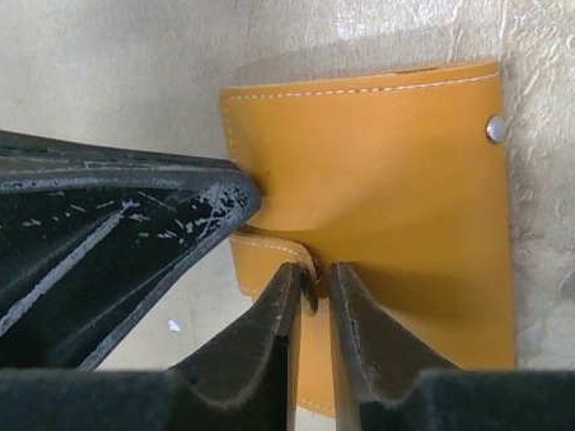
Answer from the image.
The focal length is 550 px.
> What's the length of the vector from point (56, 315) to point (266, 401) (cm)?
8.2 cm
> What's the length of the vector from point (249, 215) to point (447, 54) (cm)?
6.6 cm
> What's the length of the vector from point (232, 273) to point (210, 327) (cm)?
2.9 cm
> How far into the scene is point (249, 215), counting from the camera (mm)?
151 mm
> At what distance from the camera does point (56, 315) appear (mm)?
136 mm
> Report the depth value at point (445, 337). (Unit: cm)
14.4 cm
